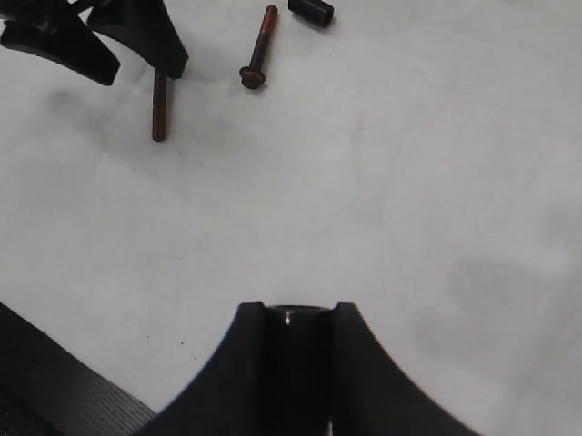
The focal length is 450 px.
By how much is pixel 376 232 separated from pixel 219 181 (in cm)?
11.7

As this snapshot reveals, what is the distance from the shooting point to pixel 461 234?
11.29 inches

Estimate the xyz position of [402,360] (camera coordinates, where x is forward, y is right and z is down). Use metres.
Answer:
(0.274, 0.066, 0.100)

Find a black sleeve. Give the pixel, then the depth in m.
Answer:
[295, 363], 0.103 m

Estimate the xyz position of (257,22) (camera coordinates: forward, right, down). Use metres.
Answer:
(0.346, -0.029, -0.137)

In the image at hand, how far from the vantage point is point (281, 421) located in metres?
0.10

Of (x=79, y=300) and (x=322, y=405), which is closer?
(x=322, y=405)

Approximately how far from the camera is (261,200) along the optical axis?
311 mm

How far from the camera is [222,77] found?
1.109 ft

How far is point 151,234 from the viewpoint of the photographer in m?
0.32

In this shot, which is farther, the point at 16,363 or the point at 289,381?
the point at 16,363

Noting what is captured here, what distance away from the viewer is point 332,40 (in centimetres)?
33.1

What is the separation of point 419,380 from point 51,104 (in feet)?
1.12

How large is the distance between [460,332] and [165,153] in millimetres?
237

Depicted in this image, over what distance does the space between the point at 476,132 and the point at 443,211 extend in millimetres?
60

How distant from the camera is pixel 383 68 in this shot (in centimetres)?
32.1

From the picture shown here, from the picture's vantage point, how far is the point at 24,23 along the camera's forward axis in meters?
0.24
